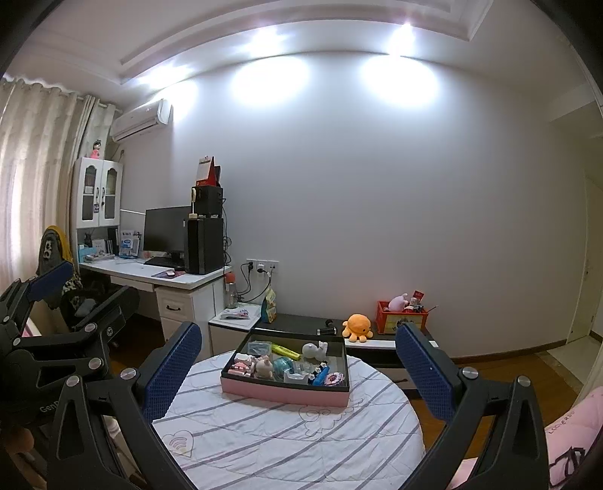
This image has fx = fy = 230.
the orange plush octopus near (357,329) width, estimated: 15cm
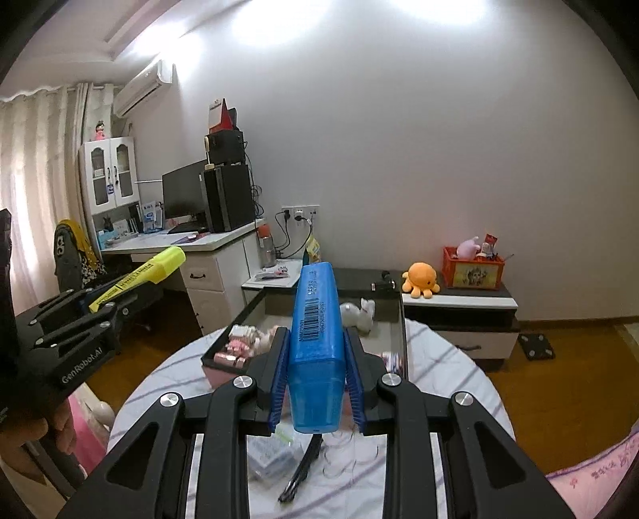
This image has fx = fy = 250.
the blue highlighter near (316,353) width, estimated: 2cm
